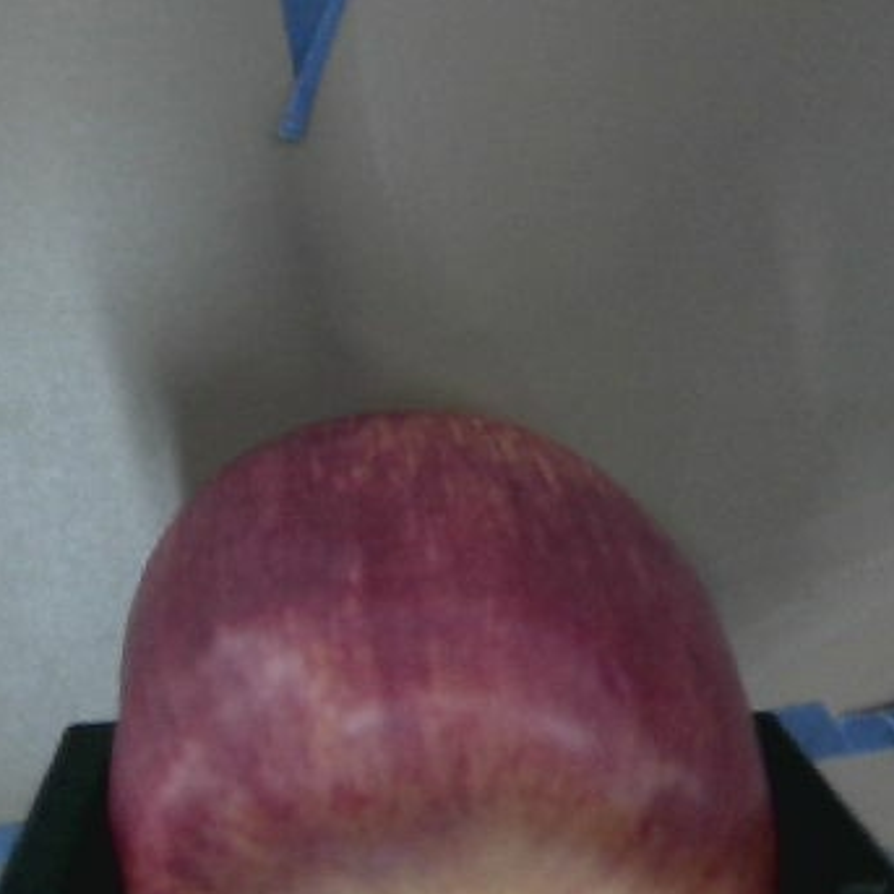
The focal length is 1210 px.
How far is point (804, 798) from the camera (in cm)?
12.0
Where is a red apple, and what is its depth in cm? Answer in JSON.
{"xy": [433, 720], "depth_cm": 10.7}
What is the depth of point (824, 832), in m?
0.115
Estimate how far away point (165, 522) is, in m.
0.171
